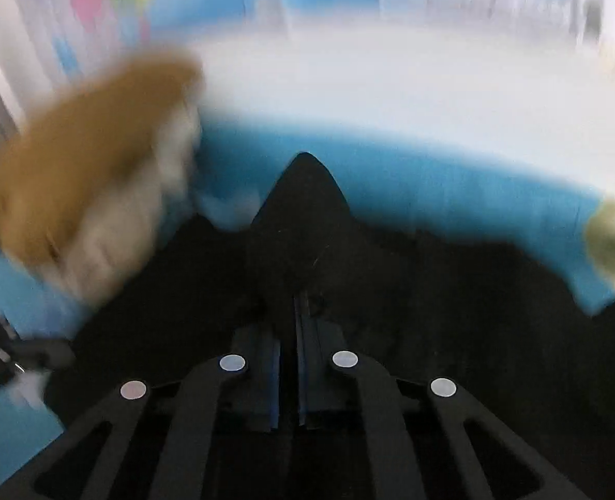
- the spot at 246,158 distance from lens: 33.5 centimetres
- depth reading for the spot at 222,126: 33.5 centimetres
- estimated depth of the spot at 172,8: 23.2 centimetres
